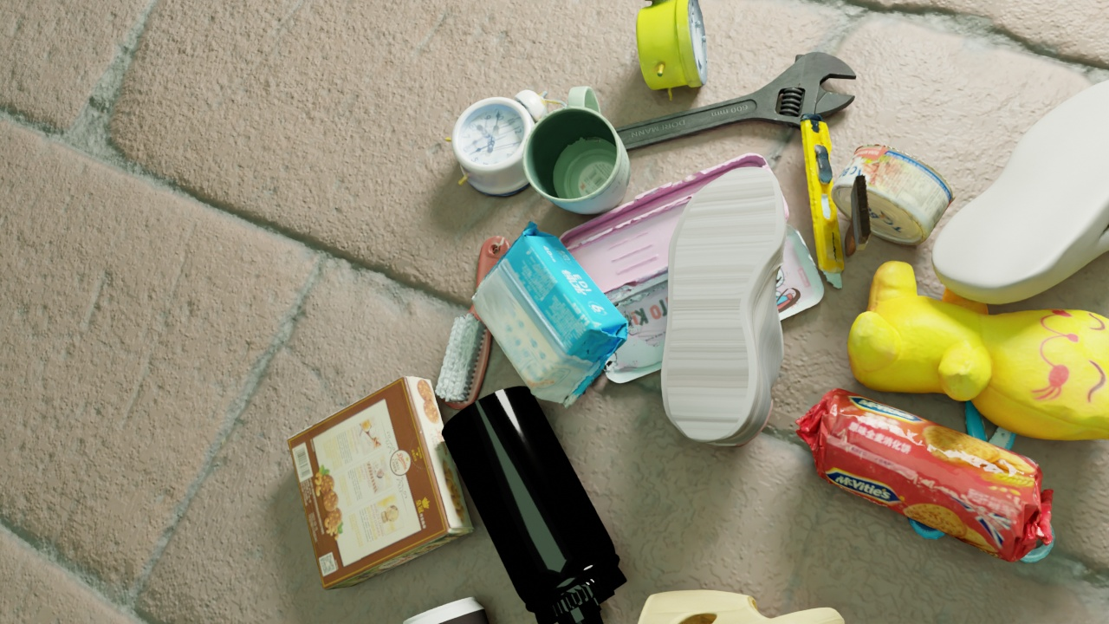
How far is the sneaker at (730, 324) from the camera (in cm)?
64.5
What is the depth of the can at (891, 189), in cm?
64.5
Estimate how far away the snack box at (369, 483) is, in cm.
70.3
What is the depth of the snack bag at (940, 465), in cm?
58.5
